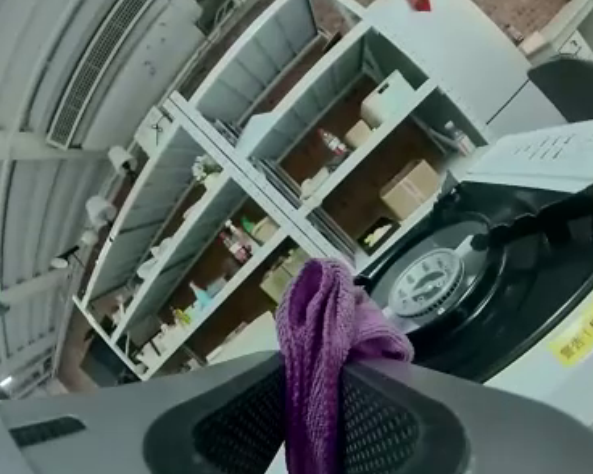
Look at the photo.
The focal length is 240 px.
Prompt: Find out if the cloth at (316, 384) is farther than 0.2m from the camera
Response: nope

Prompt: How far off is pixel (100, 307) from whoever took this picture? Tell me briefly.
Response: Depth: 1.95m.

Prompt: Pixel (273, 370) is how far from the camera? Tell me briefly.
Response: Roughly 0.09m from the viewpoint.

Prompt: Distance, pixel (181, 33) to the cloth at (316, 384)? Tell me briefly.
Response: 2.17m or so.

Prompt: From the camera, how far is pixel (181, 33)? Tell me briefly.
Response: About 1.37m.

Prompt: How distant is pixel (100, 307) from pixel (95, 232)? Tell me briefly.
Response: 0.75m or so.

